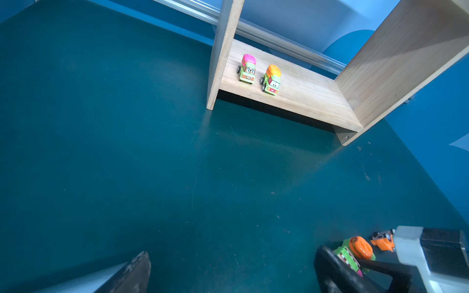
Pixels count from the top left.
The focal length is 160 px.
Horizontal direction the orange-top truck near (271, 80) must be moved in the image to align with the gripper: left.
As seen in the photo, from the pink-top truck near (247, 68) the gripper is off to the left.
